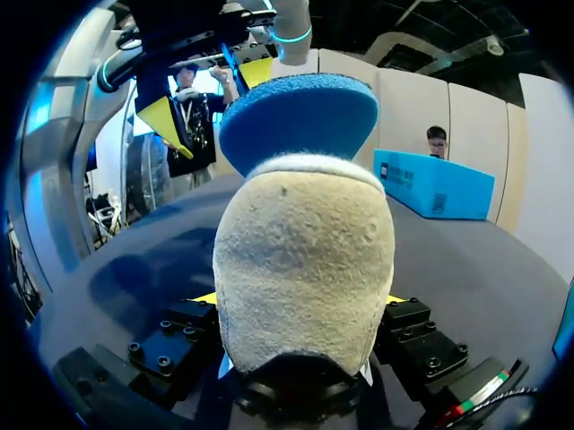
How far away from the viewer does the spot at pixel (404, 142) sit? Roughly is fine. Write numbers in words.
One thousand five hundred fifty-two millimetres.
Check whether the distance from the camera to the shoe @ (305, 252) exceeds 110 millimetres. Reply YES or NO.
NO.
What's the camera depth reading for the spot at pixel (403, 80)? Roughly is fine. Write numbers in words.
One thousand three hundred five millimetres.
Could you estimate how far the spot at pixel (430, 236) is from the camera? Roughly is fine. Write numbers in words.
Two hundred eighty-two millimetres.
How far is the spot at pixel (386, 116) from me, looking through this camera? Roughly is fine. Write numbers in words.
One thousand five hundred forty-four millimetres.
